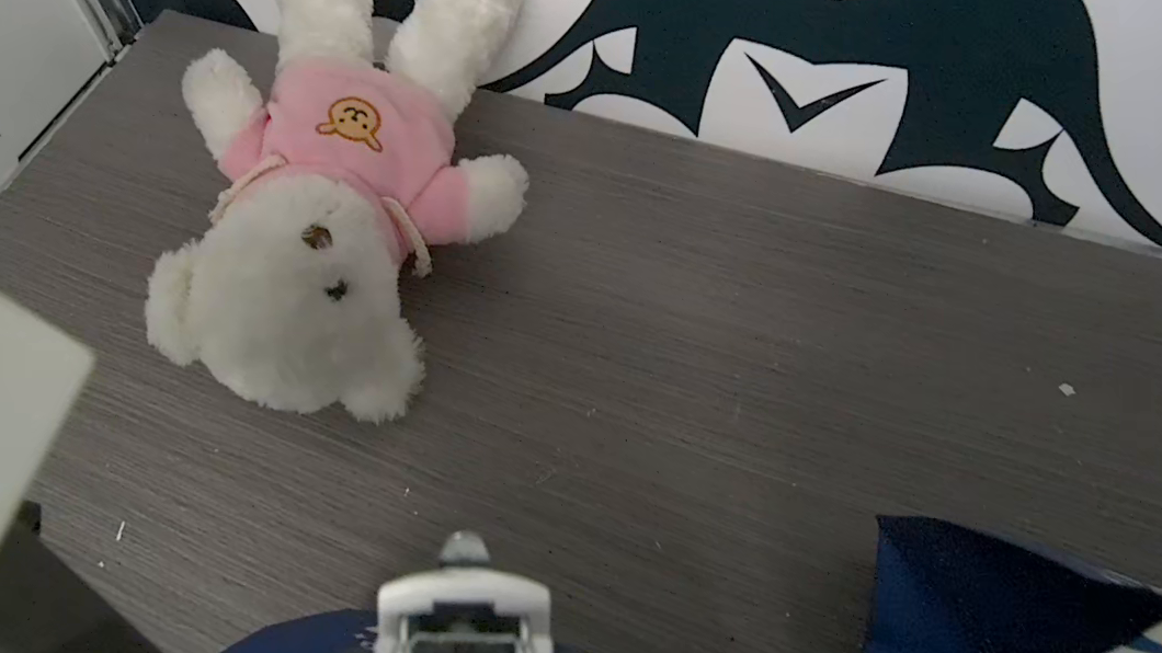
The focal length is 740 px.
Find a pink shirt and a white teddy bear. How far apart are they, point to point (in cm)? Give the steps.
Pink shirt: at (351, 124), depth ≈ 43.8 cm
White teddy bear: at (271, 302), depth ≈ 37.5 cm
Offset in the image plane ≈ 10.1 cm
Depth offset = 43.8 - 37.5 = 6.3 cm
Total distance = √(offset in the image plane² + depth offset²) = √(10.1² + 6.3²) = 11.9 cm
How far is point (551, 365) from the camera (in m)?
0.444
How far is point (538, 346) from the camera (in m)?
0.452
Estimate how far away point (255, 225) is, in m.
0.383
